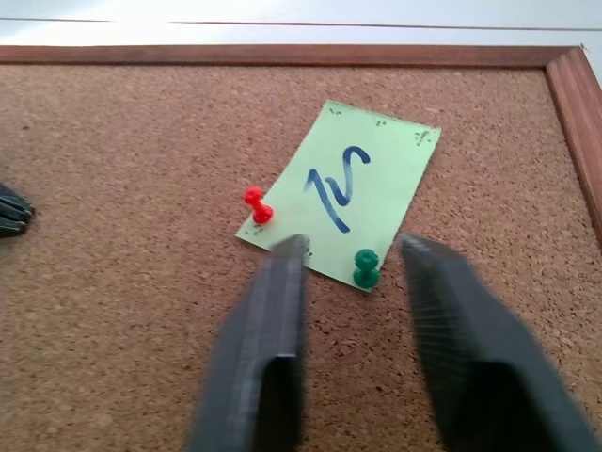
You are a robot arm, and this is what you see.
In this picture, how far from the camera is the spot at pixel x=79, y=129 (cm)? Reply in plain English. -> About 17.8cm.
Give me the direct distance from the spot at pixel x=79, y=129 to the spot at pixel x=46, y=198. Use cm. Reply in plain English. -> About 4.4cm apart.
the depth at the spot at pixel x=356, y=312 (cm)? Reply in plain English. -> About 11.1cm.
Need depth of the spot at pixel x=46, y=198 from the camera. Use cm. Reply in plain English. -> The depth is 15.2cm.
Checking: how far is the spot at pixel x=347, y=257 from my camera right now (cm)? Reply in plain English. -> About 12.2cm.
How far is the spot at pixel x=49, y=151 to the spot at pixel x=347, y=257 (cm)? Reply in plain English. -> Just about 14.8cm.
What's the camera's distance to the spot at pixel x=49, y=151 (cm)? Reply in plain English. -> It's about 17.0cm away.
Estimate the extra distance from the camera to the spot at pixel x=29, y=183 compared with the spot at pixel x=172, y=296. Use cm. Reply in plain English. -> Depth difference is 3.9cm.
